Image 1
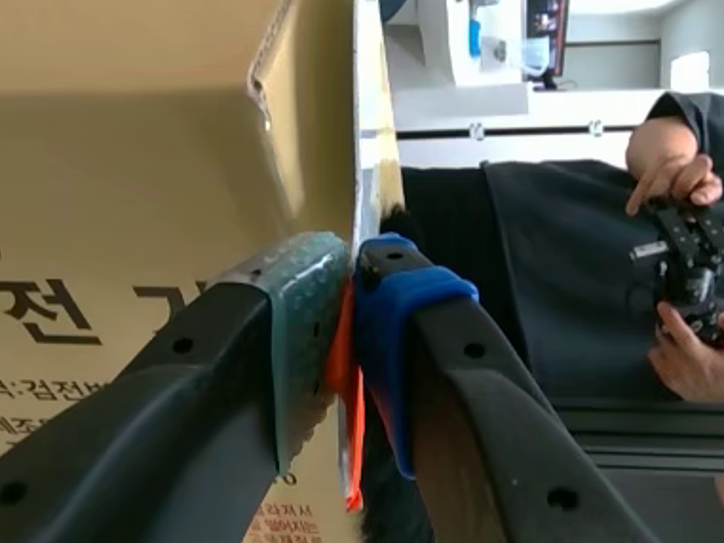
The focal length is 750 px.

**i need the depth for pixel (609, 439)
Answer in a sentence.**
I'd say 80cm.

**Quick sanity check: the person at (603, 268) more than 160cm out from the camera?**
No.

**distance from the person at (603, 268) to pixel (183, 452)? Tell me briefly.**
Somewhere around 90cm.

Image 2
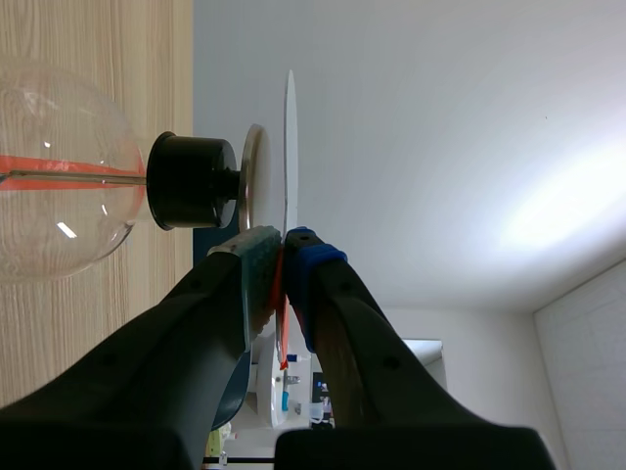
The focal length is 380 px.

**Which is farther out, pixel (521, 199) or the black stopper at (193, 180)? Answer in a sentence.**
Pixel (521, 199) is further away.

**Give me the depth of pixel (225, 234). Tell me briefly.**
Depth: 60cm.

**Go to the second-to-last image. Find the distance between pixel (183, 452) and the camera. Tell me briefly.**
8cm, roughly.

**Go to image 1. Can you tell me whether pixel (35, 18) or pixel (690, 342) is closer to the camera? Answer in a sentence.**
That's pixel (35, 18).

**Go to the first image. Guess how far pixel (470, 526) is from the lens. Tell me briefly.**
Maybe 8cm.

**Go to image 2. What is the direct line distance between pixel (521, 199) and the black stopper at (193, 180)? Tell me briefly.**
Just about 168cm.

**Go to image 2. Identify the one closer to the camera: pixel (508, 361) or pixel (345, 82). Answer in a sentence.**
It's pixel (345, 82).

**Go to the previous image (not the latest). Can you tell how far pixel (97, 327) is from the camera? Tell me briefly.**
Maybe 14cm.

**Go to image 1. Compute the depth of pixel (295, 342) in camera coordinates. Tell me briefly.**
Somewhere near 10cm.

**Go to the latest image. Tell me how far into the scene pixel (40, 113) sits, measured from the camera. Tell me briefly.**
Depth: 13cm.

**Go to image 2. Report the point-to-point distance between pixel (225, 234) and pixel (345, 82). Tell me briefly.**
About 72cm.

